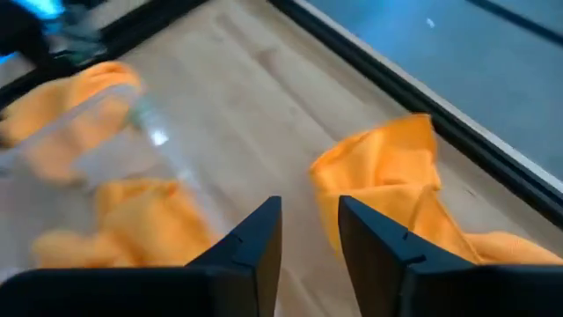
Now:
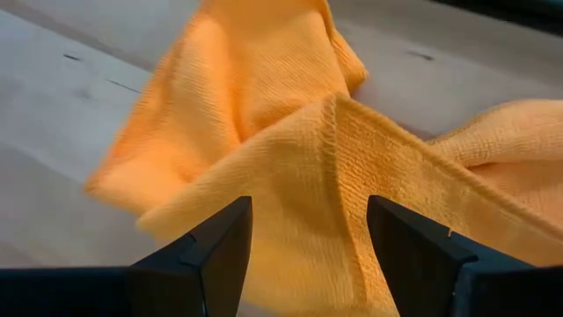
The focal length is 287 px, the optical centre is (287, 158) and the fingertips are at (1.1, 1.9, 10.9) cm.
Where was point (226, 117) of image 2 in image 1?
[371, 173]
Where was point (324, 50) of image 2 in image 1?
[427, 168]
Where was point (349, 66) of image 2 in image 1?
[435, 181]
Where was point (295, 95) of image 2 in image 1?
[407, 178]
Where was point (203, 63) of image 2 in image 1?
[370, 148]
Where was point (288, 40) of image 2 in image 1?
[412, 156]
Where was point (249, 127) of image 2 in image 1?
[381, 181]
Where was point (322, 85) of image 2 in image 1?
[421, 180]
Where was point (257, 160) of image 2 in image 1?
[386, 195]
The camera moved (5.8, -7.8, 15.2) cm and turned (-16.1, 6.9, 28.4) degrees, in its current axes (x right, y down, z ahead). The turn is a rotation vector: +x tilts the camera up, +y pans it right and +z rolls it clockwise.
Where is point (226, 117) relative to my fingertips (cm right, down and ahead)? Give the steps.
Match in image 1: (371, 173)
Lens distortion: small
Corrected for the turn = (371, 173) rotated by (16.1, -6.9, -28.4) degrees = (316, 60)
Disparity in x = 316 - 226 = 90 px
Pixels from centre = 316 - 287 = 29 px
Depth = (focal length * move right - pixels from centre * move ahead) / disparity = (287 * 5.8 - 29 * 15.2) / 90 = (1664.6 - 440.8) / 90 = 1223.8 / 90 = 13.6 cm
Right of the camera = (x - centre x) * depth / focal length = (226 - 287) * 13.6 / 287 = -2.9 cm
Down from the camera = (y - centre y) * depth / focal length = (117 - 158) * 13.6 / 287 = -1.9 cm
Offset = (right, down, depth) - fingertips = (-2.9, -1.9, 13.6) - (1.1, 1.9, 10.9) = (-4.0, -3.8, 2.7) cm
Between the fingers? no
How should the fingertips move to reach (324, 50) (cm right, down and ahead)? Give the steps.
Match in image 1: (427, 168)
Lens distortion: small
Corrected for the turn = (427, 168) rotated by (16.1, -6.9, -28.4) degrees = (363, 29)
Disparity in x = 363 - 324 = 39 px
Pixels from centre = 363 - 287 = 76 px
Depth = (focal length * move right - pixels from centre * move ahead) / disparity = (287 * 5.8 - 76 * 15.2) / 39 = (1664.6 - 1155.2) / 39 = 509.4 / 39 = 13.1 cm
Right of the camera = (x - centre x) * depth / focal length = (324 - 287) * 13.1 / 287 = 1.7 cm
Down from the camera = (y - centre y) * depth / focal length = (50 - 158) * 13.1 / 287 = -4.9 cm
Offset = (right, down, depth) - fingertips = (1.7, -4.9, 13.1) - (1.1, 1.9, 10.9) = (0.6, -6.8, 2.2) cm
Between the fingers? no
